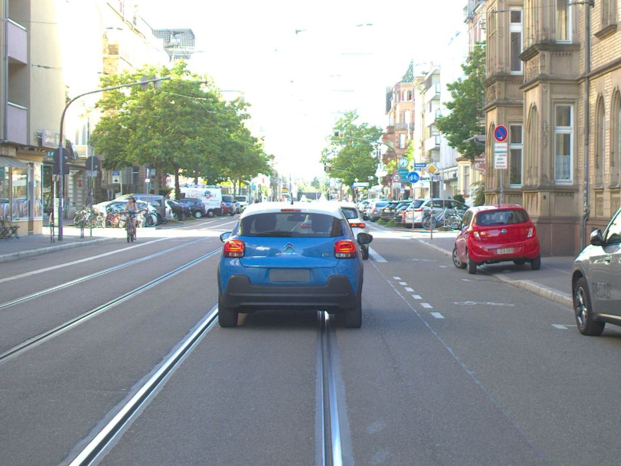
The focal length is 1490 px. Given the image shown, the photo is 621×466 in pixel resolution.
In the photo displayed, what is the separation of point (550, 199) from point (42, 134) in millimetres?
21401

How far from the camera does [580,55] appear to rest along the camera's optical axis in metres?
38.4

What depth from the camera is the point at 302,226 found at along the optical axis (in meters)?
17.0

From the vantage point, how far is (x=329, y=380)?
12728mm

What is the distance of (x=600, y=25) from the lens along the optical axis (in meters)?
37.5

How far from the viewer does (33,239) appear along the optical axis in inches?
1933

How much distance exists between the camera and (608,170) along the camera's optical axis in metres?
36.7

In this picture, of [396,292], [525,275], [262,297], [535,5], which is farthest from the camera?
[535,5]

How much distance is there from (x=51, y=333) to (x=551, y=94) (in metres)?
24.4

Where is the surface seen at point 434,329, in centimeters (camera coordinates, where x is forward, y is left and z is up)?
(1767, -147, -114)

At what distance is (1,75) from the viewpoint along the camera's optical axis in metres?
48.6

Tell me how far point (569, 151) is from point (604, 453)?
99.2ft

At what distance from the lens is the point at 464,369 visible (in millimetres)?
13533

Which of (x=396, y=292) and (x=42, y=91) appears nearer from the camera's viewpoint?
(x=396, y=292)

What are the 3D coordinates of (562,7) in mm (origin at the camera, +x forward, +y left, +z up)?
(38307, -6492, 5778)

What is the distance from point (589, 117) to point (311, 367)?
26.4 m

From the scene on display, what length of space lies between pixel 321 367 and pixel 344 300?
3.17 metres

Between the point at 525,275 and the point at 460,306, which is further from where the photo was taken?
the point at 525,275

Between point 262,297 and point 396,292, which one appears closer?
point 262,297

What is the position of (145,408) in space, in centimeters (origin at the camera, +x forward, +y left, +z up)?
(1097, 121, -128)

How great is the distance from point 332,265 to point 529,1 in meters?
32.7

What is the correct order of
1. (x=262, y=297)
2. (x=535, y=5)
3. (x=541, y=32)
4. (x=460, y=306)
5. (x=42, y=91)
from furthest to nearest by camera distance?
1. (x=42, y=91)
2. (x=535, y=5)
3. (x=541, y=32)
4. (x=460, y=306)
5. (x=262, y=297)

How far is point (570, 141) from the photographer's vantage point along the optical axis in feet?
127
